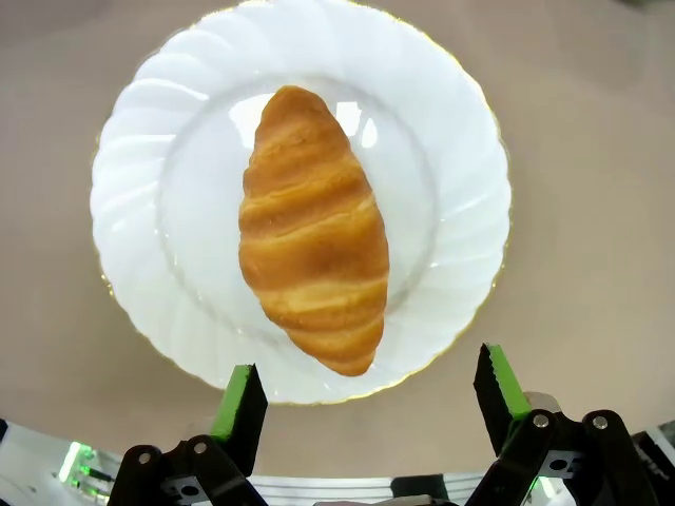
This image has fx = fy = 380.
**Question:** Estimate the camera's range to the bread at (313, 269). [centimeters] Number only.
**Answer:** 15.7

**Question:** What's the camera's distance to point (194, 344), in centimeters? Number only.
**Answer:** 21.2

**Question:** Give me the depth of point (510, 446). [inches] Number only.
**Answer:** 3.3

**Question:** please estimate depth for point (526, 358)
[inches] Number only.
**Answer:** 9.7

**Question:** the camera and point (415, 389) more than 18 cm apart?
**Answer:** yes

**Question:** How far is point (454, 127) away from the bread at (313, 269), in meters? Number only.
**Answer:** 0.096

